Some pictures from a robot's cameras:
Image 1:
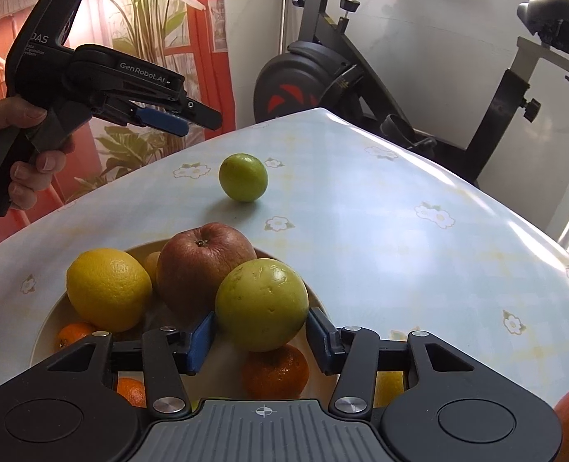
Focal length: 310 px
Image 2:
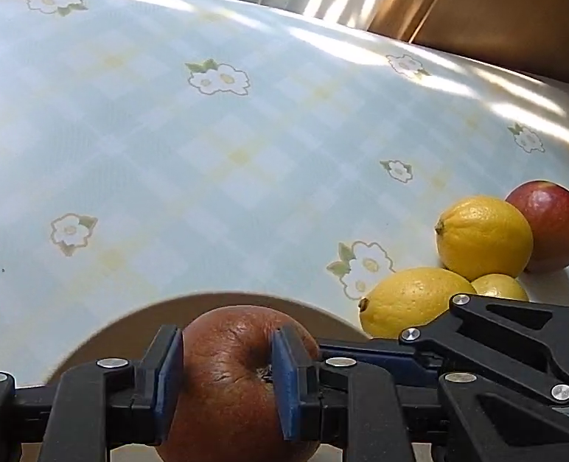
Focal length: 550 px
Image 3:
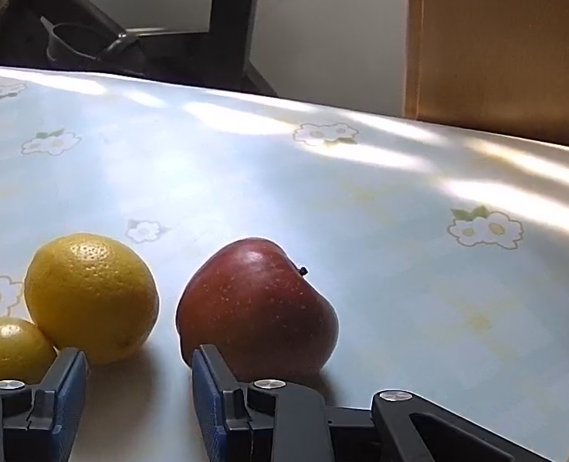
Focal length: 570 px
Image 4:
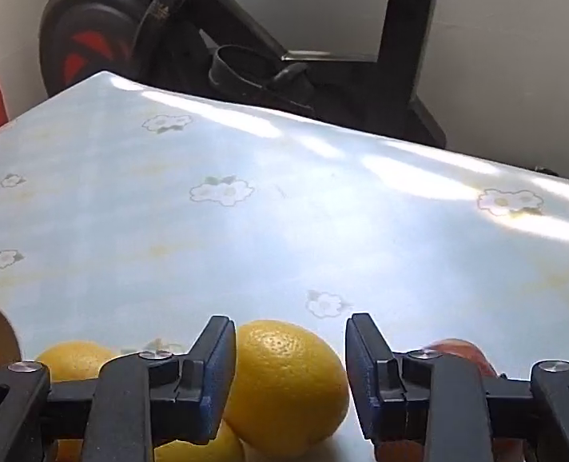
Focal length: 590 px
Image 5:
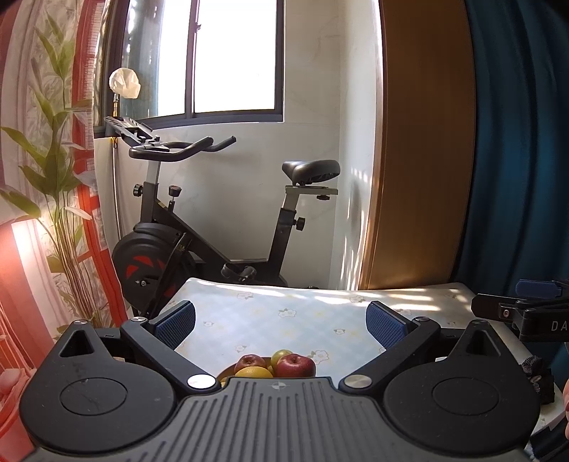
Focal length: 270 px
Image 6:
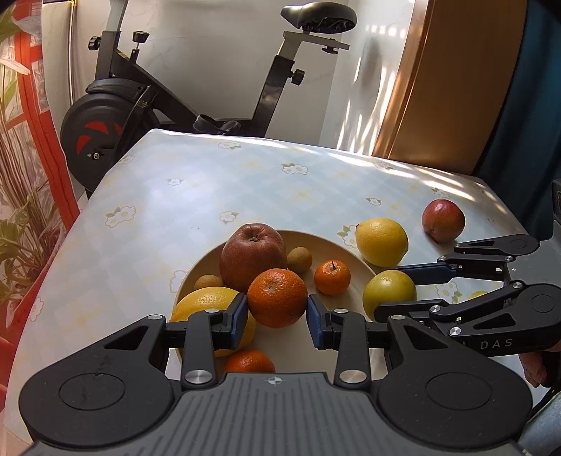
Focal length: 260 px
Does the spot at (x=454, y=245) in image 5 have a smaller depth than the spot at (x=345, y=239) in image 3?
no
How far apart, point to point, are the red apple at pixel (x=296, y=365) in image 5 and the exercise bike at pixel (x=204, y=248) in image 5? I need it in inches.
around 31.8 inches
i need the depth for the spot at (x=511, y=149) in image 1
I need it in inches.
around 29.5 inches
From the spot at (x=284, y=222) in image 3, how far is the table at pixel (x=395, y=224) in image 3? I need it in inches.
around 2.5 inches
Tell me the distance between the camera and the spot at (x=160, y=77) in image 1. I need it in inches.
around 7.2 inches
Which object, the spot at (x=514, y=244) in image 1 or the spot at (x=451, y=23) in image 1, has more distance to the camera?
the spot at (x=451, y=23) in image 1
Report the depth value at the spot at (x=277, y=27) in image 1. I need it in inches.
around 41.8 inches
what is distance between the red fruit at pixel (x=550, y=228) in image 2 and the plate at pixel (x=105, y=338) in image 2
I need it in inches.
around 11.5 inches
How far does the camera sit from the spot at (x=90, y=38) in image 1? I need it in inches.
around 17.4 inches
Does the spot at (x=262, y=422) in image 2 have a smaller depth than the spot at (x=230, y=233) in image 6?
yes
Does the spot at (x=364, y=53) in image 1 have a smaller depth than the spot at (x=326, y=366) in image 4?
no
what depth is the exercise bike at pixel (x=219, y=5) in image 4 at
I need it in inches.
around 35.6 inches
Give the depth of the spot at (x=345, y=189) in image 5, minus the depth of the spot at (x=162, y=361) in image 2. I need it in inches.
37.7 inches
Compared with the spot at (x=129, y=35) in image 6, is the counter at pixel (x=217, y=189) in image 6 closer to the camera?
yes
